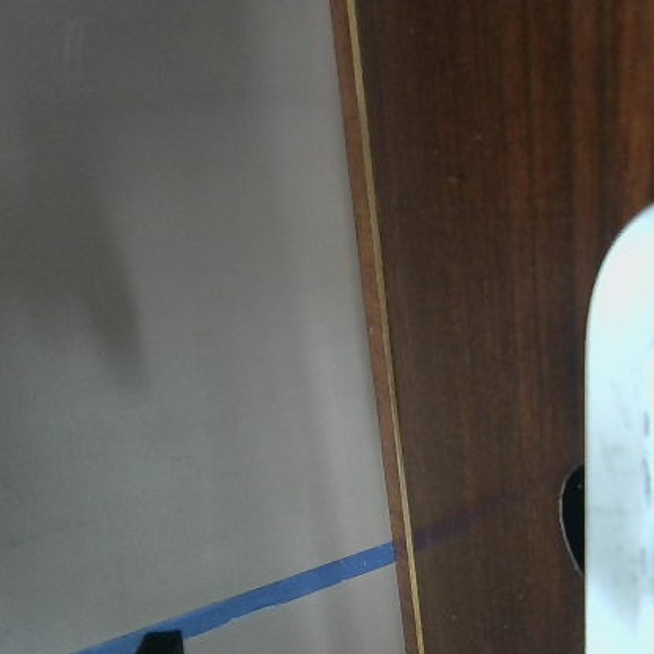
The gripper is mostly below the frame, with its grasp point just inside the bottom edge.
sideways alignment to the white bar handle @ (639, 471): 3.1 cm right
